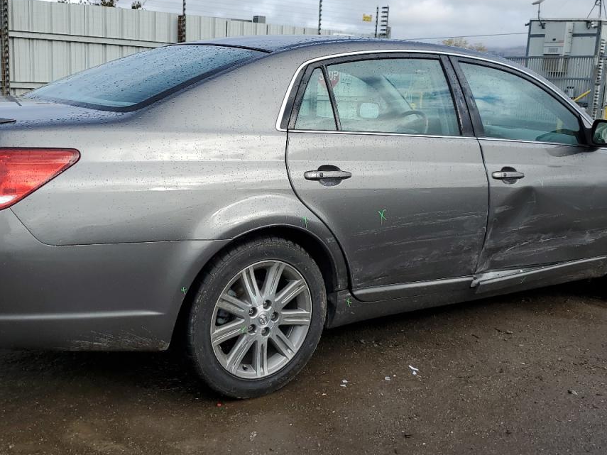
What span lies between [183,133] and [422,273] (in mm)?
1460

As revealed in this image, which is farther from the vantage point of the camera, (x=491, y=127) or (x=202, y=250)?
(x=491, y=127)

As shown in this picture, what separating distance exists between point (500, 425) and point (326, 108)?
157 cm

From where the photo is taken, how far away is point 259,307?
3.27 m

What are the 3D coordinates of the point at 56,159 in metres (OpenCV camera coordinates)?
(-0.90, -0.25, 2.76)

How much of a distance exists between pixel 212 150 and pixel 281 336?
0.90m

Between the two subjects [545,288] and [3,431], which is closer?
[3,431]

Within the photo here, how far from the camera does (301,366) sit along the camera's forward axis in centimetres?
346

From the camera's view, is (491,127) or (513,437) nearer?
(513,437)

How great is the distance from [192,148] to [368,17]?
14.2 meters

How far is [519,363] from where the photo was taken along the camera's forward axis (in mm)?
3987

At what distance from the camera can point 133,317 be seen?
296 centimetres

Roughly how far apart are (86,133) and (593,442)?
7.75 feet

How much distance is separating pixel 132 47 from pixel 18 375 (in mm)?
11135

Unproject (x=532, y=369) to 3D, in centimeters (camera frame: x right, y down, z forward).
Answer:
(117, 72, 392)

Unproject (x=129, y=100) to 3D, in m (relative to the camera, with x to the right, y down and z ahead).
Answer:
(-0.74, -0.54, 3.21)

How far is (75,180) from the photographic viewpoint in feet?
9.08

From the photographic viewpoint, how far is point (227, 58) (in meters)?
3.49

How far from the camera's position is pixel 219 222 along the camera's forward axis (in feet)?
9.93

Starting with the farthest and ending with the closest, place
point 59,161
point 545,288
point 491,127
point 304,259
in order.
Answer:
point 545,288 → point 491,127 → point 304,259 → point 59,161

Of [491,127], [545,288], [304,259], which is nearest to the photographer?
[304,259]

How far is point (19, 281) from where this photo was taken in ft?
8.95

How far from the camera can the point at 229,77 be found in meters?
3.25
